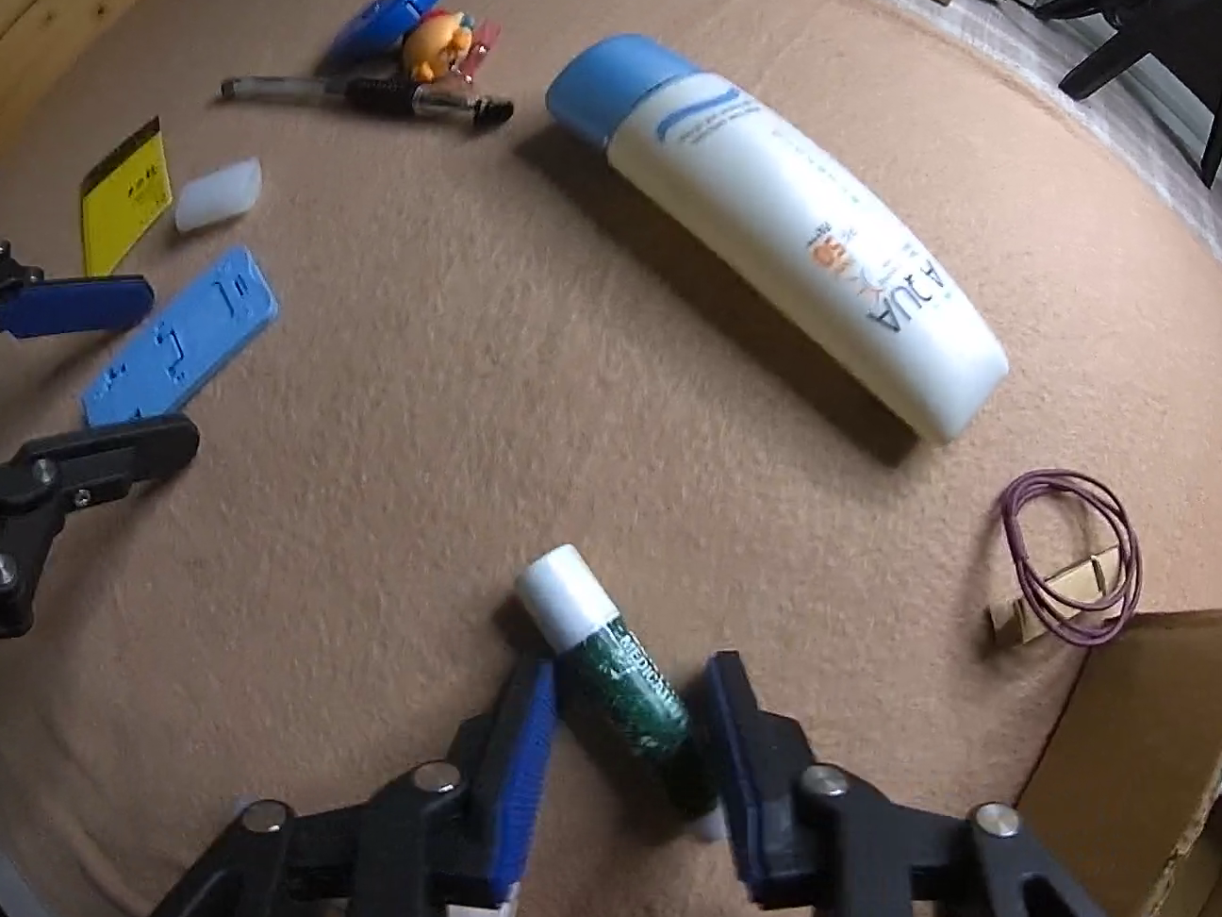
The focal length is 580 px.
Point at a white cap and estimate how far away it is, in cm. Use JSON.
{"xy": [560, 591], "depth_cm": 11.5}
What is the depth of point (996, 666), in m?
0.129
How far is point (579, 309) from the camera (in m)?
0.141
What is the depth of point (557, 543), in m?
0.131
